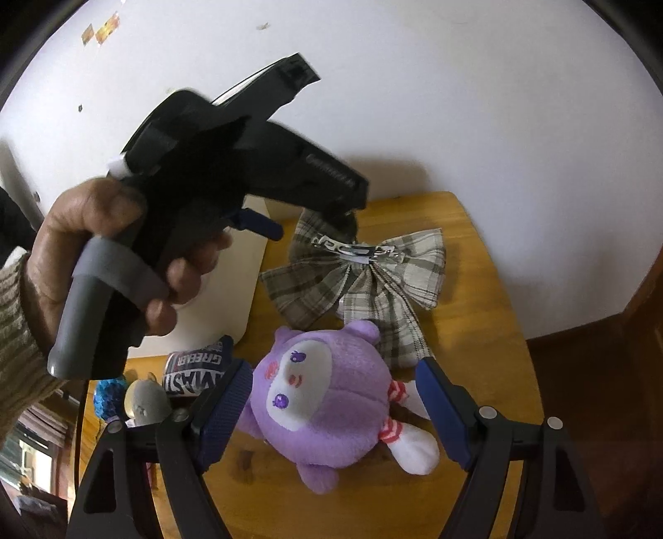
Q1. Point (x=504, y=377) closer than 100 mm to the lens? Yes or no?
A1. No.

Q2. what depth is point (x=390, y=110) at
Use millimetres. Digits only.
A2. 240

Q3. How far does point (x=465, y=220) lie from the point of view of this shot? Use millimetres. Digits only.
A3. 274

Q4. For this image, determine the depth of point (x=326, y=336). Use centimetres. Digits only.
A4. 16.4

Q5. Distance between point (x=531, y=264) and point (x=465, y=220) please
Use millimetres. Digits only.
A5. 270

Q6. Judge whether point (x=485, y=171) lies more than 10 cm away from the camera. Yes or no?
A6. Yes.

